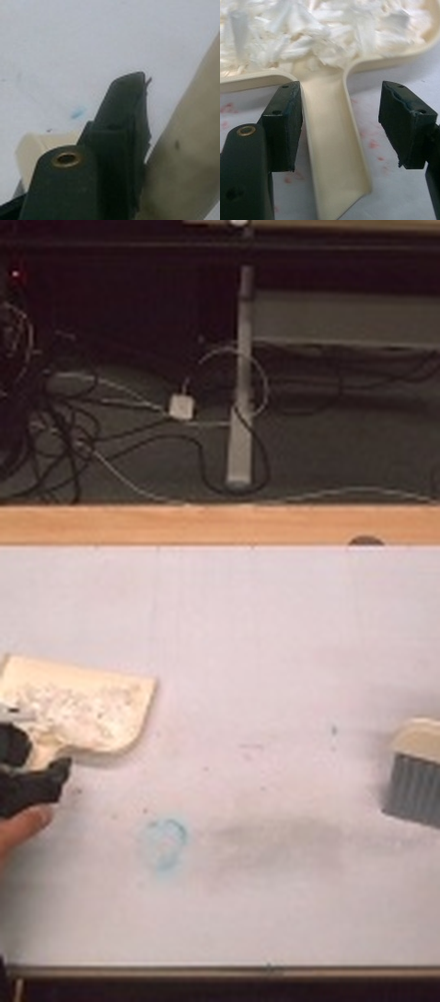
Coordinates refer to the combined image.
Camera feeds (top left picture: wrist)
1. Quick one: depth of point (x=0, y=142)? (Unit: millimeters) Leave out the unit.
258
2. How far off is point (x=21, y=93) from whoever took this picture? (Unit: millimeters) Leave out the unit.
284
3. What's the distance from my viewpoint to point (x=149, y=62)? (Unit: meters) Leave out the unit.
0.290
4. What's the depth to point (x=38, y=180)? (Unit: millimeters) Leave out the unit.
70
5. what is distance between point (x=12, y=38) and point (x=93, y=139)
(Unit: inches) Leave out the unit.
10.6
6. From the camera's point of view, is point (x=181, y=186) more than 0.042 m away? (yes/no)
Yes
